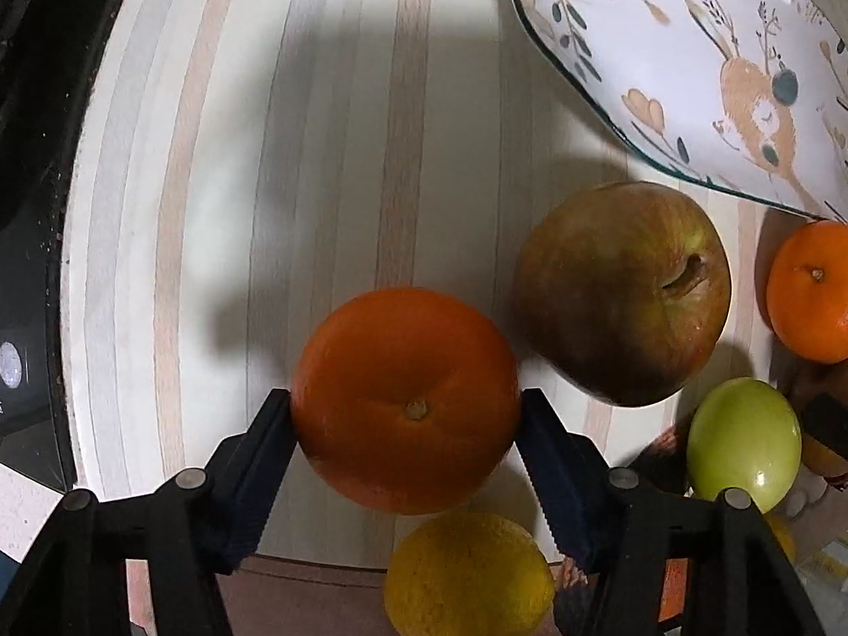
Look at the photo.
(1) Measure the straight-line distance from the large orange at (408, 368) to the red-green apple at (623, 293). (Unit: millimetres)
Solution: around 53 millimetres
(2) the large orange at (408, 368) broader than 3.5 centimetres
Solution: yes
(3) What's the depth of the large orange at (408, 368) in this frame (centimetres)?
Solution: around 9.3 centimetres
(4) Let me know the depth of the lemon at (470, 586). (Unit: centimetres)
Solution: around 9.7 centimetres
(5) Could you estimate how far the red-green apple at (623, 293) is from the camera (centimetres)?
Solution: around 8.8 centimetres
